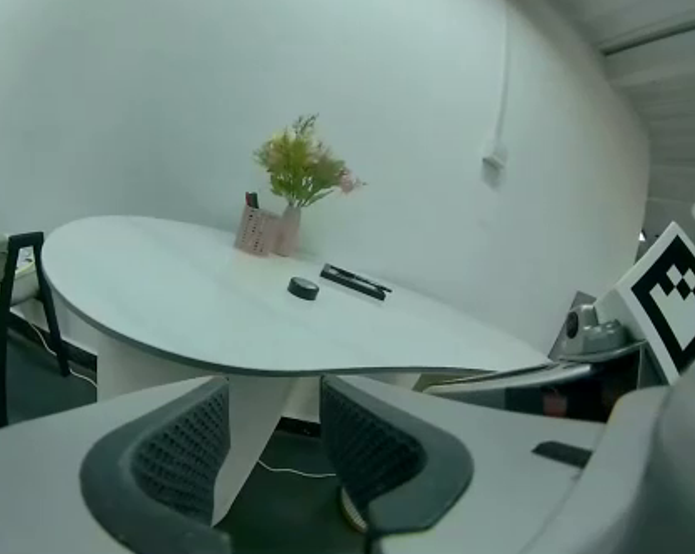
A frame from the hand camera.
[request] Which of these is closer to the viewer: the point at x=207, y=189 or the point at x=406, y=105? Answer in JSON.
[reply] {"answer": "point at x=207, y=189"}
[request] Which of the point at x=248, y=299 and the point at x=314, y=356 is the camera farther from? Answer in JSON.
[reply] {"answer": "point at x=248, y=299"}
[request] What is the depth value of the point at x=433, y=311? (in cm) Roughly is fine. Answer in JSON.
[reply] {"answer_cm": 73}
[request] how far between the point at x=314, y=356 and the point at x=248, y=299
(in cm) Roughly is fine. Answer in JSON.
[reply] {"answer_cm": 13}
